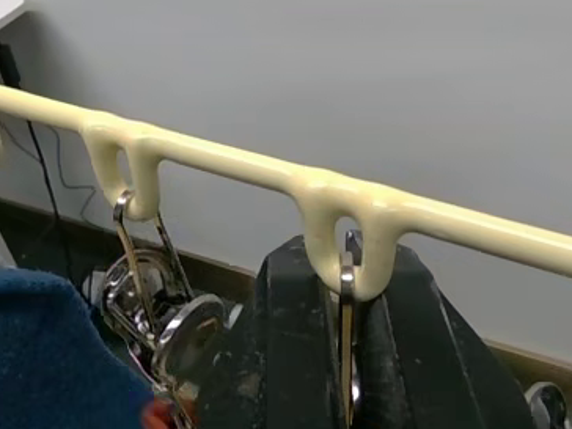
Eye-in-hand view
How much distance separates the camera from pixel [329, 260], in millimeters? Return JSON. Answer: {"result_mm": 80}
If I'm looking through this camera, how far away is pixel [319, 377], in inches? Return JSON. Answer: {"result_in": 2.6}
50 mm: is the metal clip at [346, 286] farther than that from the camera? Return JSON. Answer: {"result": true}
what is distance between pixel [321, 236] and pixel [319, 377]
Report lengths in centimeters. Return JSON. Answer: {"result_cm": 2.0}
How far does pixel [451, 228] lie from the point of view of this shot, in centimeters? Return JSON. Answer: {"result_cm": 7.2}
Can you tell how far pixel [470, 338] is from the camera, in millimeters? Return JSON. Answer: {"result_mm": 73}
